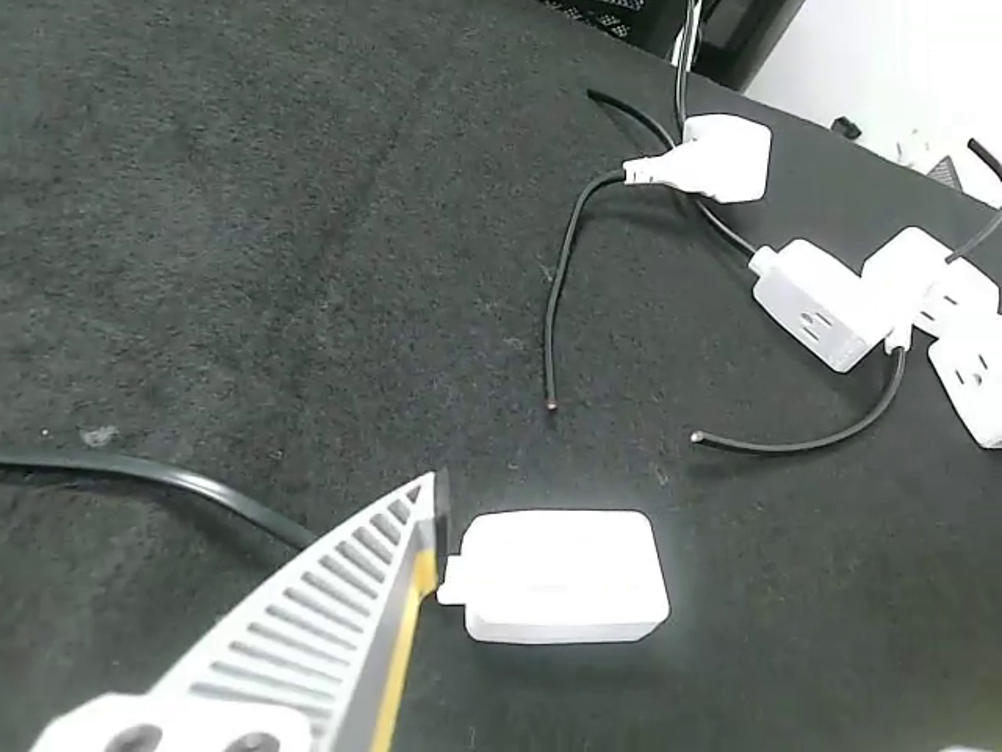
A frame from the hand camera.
- If the image is turned a quarter turn counterclockwise, does the white rounded-corner plastic outlet block at column 537, row 575 end up higher or lower than the plug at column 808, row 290?
[a] higher
[b] lower
- [b] lower
- Does nudging the white rounded-corner plastic outlet block at column 537, row 575 on its right side, as the camera sees it, move it farther or closer, relative to the plug?
[a] closer
[b] farther
- [b] farther
